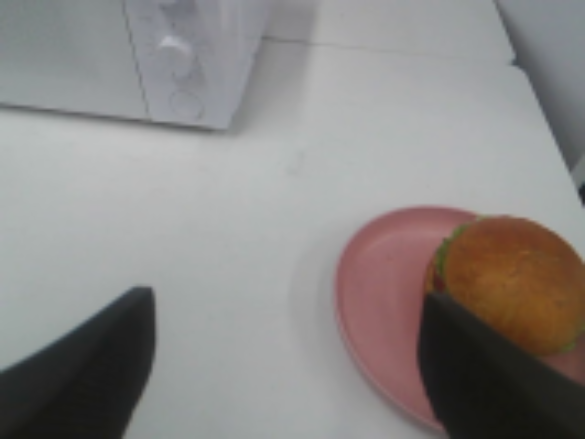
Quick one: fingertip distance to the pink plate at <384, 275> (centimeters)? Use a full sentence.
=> The distance from the fingertips to the pink plate at <384, 275> is 29.9 centimeters.
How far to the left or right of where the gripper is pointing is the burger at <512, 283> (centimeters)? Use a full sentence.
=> Taken left-right from the claw, the burger at <512, 283> is located 14.7 centimeters to the right.
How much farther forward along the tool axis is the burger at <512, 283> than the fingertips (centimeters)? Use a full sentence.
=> Counting only the direction the gripper points, the burger at <512, 283> is ahead of the jaw tips by 15.7 centimeters.
